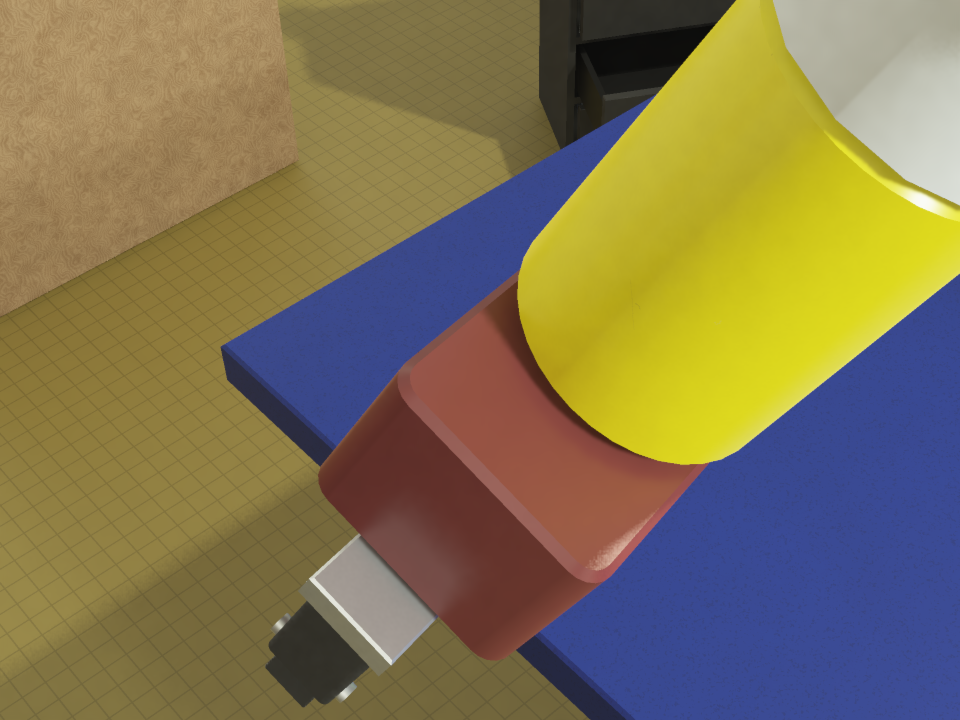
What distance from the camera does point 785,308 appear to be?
0.204 m

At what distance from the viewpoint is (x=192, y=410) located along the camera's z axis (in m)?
1.752

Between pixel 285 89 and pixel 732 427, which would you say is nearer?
pixel 732 427

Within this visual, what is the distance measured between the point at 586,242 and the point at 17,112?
161.4 cm

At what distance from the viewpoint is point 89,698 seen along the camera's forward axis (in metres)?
1.484

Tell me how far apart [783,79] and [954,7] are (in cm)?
2.6

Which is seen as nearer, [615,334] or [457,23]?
[615,334]

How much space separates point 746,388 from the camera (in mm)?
220

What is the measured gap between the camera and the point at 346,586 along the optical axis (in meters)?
0.244

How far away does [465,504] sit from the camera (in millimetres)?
229

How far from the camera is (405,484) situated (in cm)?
23.5

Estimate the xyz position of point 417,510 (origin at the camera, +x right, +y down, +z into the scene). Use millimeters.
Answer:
(-10, 24, 237)

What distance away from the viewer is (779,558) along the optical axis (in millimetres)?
699

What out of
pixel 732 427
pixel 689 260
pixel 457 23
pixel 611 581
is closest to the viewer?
pixel 689 260

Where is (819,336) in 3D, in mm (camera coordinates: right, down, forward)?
(47, -3, 209)

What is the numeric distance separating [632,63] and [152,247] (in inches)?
26.75

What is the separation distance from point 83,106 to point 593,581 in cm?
166.1

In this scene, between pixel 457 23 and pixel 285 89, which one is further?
pixel 457 23

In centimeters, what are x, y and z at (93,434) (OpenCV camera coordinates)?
(-44.4, 8.6, 172.9)

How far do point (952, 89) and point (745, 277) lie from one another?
41 millimetres

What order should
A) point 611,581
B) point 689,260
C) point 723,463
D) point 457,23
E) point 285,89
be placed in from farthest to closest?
1. point 457,23
2. point 285,89
3. point 723,463
4. point 611,581
5. point 689,260

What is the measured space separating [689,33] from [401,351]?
51.69 inches

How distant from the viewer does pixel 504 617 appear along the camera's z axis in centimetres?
23.8
